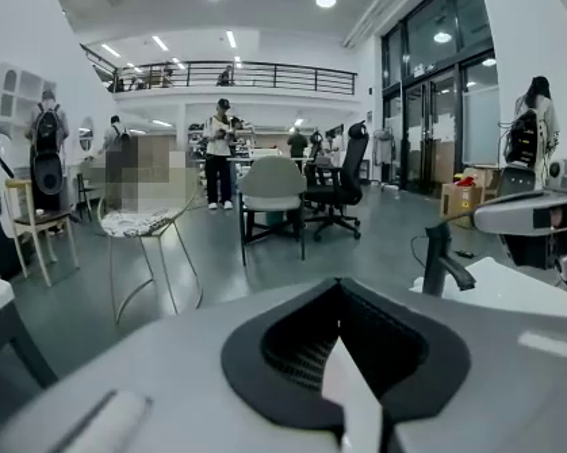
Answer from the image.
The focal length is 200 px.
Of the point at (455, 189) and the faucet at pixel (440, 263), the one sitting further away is the point at (455, 189).
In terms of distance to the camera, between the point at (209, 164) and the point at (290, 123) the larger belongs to the point at (290, 123).
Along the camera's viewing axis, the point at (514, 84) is 3ft out.
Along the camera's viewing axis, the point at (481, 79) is 6ft out.
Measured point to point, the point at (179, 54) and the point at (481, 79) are 29ft apart.
